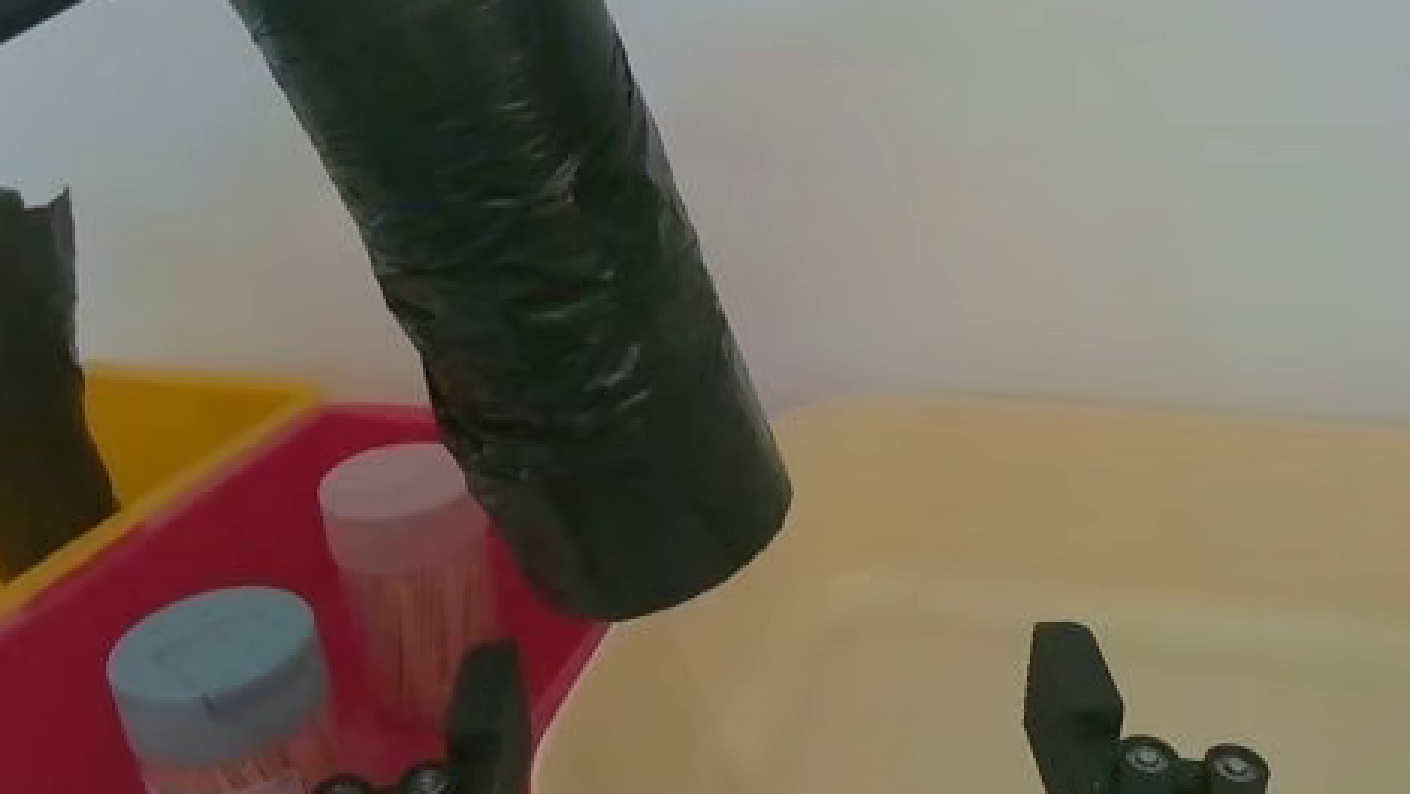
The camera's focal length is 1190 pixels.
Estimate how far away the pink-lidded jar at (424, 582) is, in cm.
36.1
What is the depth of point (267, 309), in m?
0.513
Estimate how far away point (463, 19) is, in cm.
13.3
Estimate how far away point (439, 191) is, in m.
0.143
